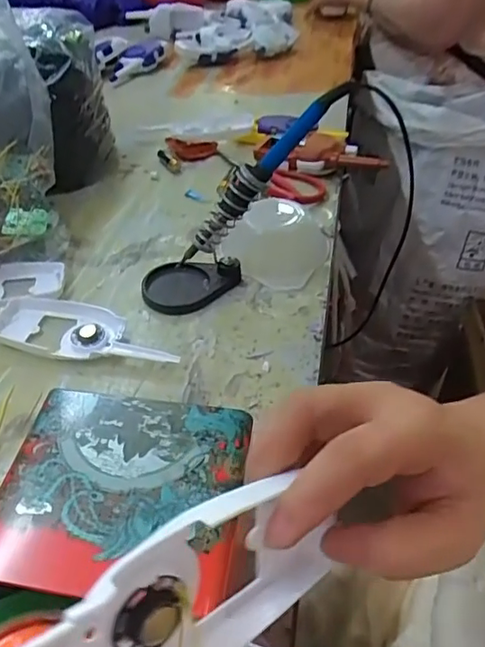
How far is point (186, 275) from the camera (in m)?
0.457
